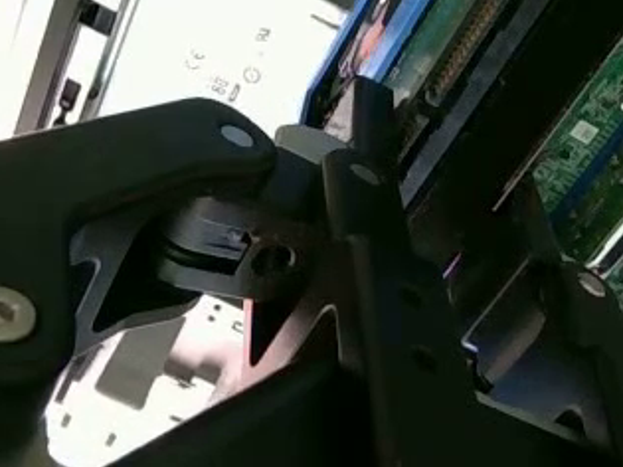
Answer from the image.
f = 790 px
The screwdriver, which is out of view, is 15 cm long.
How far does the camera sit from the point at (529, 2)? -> Roughly 12.3cm
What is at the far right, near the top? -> It is a green circuit board.
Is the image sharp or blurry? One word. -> Blurry
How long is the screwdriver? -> The screwdriver is 15 cm long.
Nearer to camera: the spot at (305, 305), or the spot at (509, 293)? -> The spot at (305, 305)
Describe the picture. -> Black gripper parts are seen up close in front of green circuit boards, dark slots and brightly lit, pale metallic surfaces.
